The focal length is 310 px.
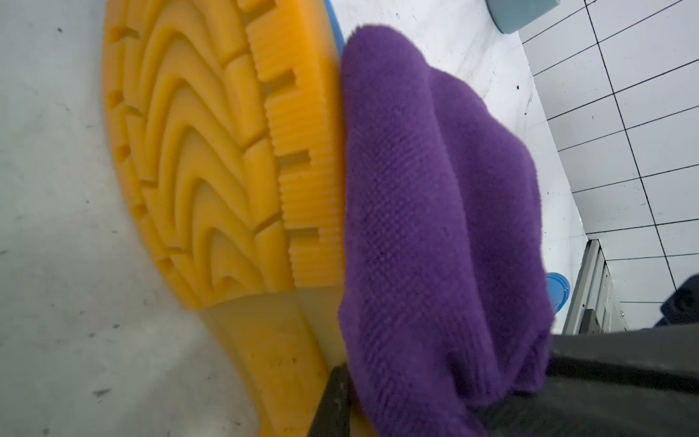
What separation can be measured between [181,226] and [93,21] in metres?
0.08

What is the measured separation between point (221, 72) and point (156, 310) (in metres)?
0.08

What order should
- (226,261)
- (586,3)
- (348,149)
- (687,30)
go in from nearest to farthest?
(348,149) < (226,261) < (687,30) < (586,3)

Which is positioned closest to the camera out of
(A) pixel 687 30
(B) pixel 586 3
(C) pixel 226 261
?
(C) pixel 226 261

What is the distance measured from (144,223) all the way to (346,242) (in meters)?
0.08

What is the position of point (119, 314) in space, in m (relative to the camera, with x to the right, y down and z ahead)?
(-0.071, 0.028, 0.099)

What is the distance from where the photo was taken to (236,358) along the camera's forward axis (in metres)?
0.11

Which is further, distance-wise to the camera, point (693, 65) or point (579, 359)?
point (693, 65)

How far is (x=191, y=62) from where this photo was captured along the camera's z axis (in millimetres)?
75

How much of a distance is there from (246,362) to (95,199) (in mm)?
69

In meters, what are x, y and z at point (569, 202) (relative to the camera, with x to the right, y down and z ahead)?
(0.371, -0.027, 0.515)

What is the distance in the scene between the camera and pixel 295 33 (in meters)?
0.06

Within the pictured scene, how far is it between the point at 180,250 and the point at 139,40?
5.8 cm

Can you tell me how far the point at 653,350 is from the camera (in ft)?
0.25

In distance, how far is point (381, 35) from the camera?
0.07 metres

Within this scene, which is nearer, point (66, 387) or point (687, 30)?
point (66, 387)

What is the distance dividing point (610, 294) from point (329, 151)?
682mm

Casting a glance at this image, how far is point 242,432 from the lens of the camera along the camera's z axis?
0.12 meters

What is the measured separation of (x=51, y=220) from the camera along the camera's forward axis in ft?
0.30

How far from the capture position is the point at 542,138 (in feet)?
1.59

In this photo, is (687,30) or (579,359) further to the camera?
(687,30)

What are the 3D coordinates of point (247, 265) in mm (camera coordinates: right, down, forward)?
(-27, 12, 85)

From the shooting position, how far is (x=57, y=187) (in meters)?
0.09
